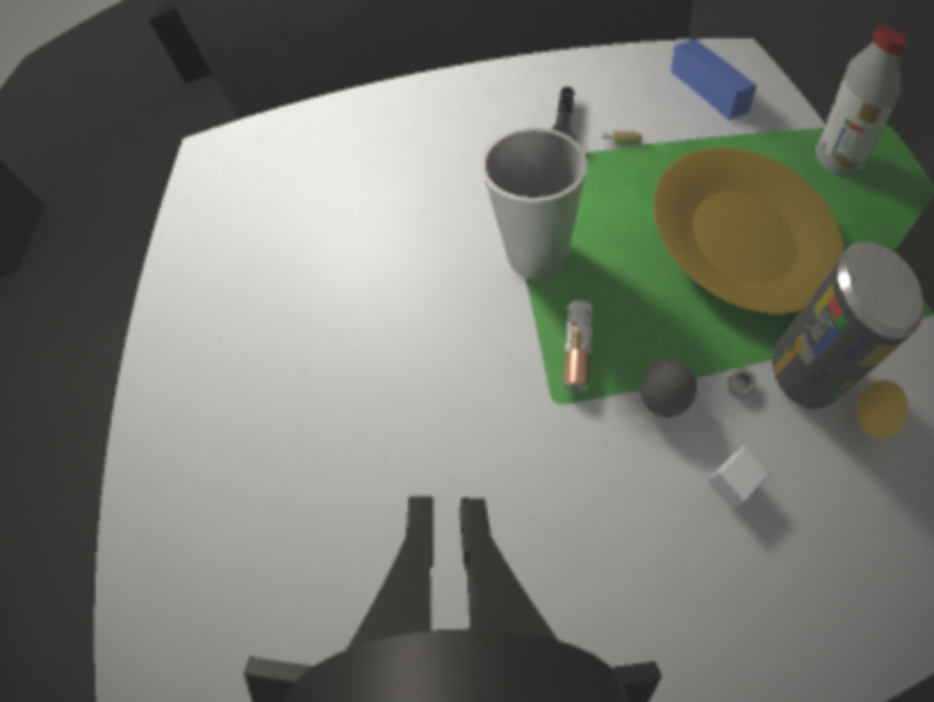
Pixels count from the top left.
**how far should the hand go to the side and up or down to be in front of the cup
Give it in meters. Format: JSON Count left and down as positive.**
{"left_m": -0.072, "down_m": -0.125}

**gripper has to go right for the battery? Format: JSON**
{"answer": true}

**By how much, and which way, is the ball @ x=668, y=388 off to the side of the gripper in meters? Format: JSON Use signs: + is left.**
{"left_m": -0.146}

**Estimate the left/right move needed to align the gripper with the can. Give it in meters. Format: JSON Positive means left.**
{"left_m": -0.233}

**How far should I advance the hand so its fingertips are level with the ball @ x=882, y=409 in meters? Format: JSON**
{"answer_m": 0.086}

**tell me up or down in the wrist image to point at the plate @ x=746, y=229
Format: JSON**
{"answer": "up"}

**How far ahead of the fingertips is the spot at pixel x=718, y=475, measured along the gripper's pointing direction in meters? Format: JSON**
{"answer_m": 0.101}

